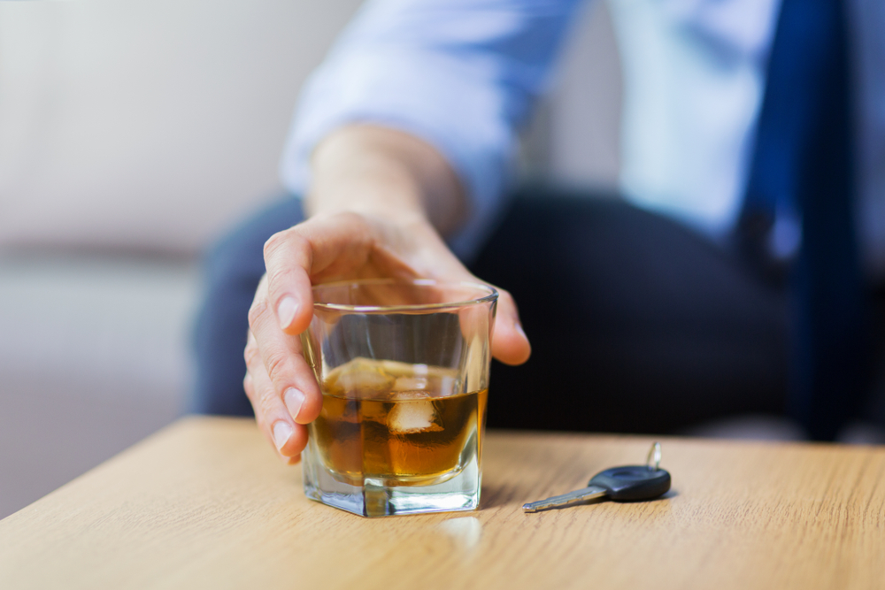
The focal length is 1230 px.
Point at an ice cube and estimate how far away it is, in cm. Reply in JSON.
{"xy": [360, 379], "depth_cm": 50.6}
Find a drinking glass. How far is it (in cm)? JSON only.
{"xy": [398, 394], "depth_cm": 50.3}
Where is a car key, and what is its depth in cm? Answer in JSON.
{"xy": [616, 485], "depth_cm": 52.5}
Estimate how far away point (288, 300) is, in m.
0.49
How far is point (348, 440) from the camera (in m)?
0.51
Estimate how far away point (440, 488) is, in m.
0.51
